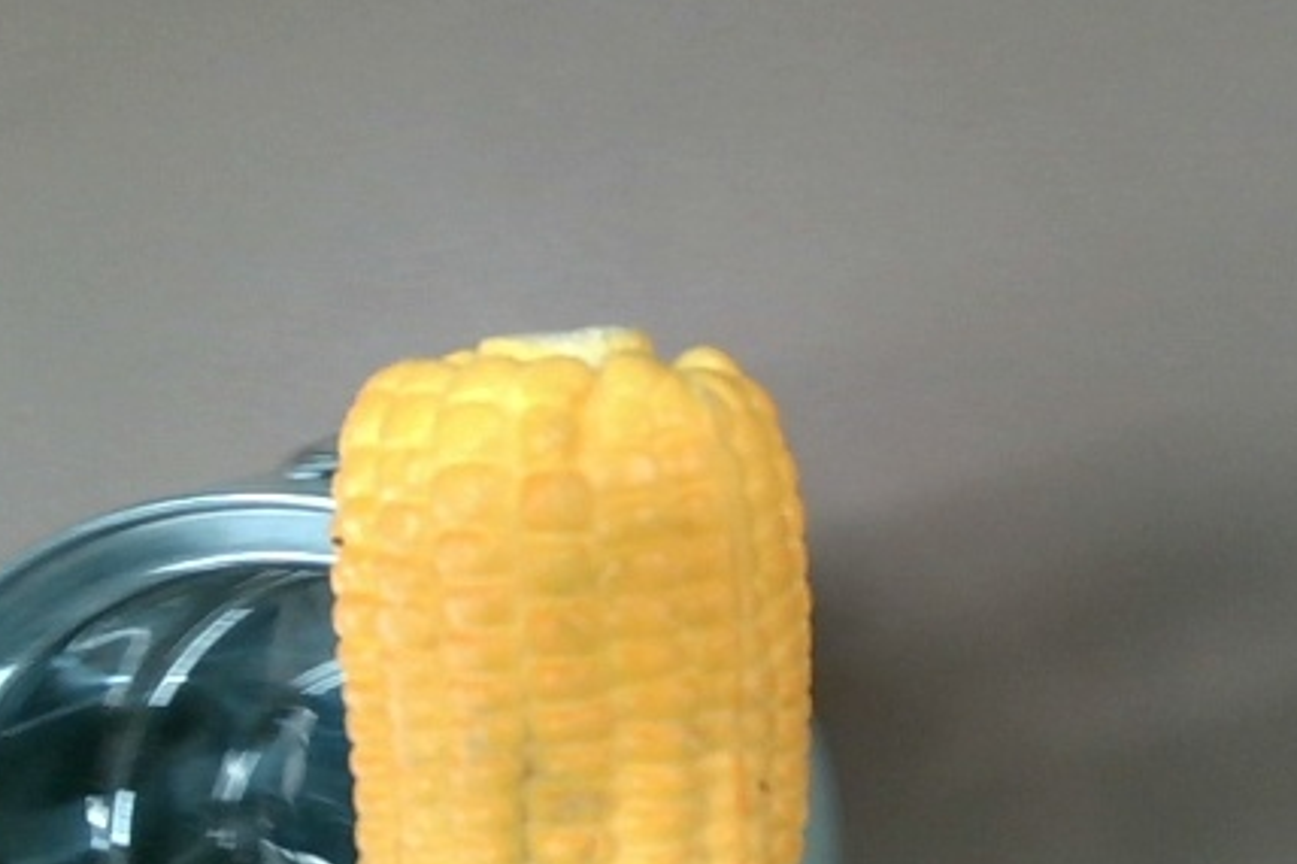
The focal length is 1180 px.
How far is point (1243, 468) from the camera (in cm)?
35.2
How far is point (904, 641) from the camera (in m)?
0.372
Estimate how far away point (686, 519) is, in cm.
11.0
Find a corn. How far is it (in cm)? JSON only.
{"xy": [571, 589], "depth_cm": 10.8}
